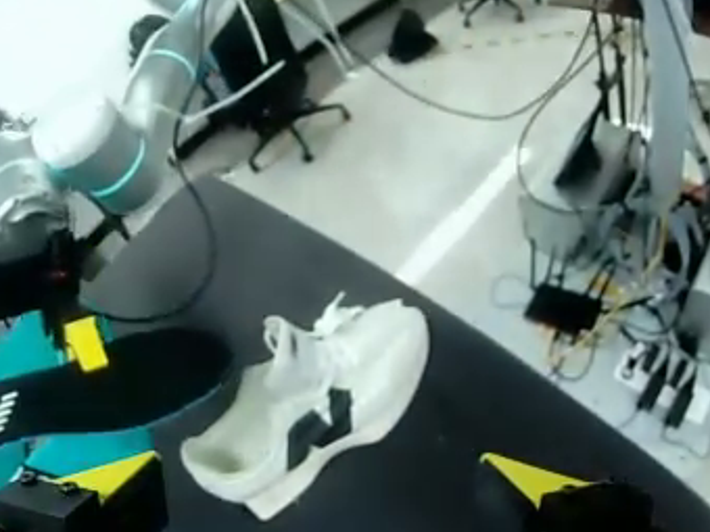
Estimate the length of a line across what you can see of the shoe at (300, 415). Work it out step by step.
Physical span ≈ 25.7 cm
Endpoints: (242, 504), (377, 302)
Span in the image = sqrt((377 - 242)^2 + (504 - 302)^2) = 243 px
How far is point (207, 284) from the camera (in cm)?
74.5
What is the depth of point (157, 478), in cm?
9.7
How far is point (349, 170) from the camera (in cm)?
214.2
